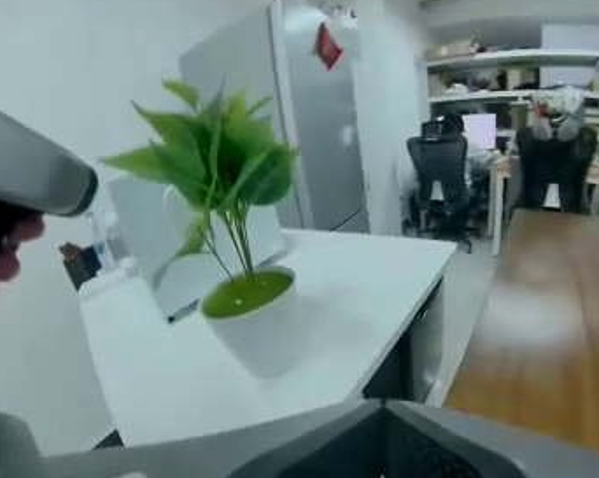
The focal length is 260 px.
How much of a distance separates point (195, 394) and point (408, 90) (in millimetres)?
2774

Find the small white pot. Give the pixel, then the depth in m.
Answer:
(249, 321), 0.244 m

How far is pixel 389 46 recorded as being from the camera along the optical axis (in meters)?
1.873

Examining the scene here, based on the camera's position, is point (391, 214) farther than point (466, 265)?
Yes

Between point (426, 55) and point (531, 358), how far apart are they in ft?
10.027

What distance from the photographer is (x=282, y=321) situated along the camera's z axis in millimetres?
264

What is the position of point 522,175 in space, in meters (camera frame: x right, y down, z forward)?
(1.395, -0.462, 1.294)

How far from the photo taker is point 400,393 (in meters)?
0.776

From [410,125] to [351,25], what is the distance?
123.0cm

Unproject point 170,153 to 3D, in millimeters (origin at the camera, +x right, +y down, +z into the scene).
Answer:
(-109, -71, 224)

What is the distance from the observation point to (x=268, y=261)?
0.605 metres

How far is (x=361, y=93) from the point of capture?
64.49 inches

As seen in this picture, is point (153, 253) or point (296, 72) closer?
point (153, 253)

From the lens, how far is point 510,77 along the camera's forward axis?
6.501 feet

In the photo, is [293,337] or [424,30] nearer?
[293,337]

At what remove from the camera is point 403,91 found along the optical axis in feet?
7.010

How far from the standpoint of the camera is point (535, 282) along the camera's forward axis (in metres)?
0.317

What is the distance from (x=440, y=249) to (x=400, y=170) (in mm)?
1945
